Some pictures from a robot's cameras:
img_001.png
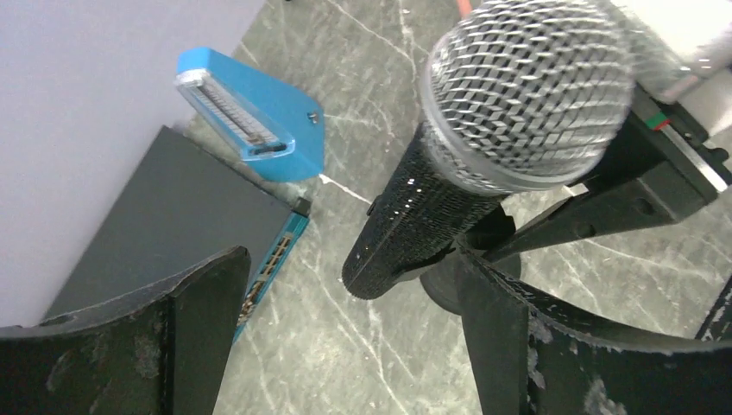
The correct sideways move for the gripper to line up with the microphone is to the right.
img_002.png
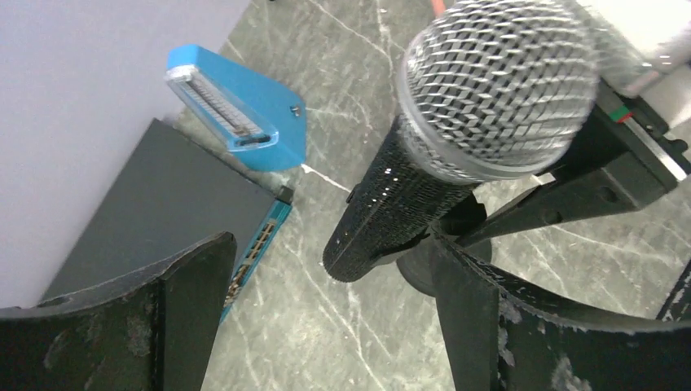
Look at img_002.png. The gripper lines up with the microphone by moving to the right.
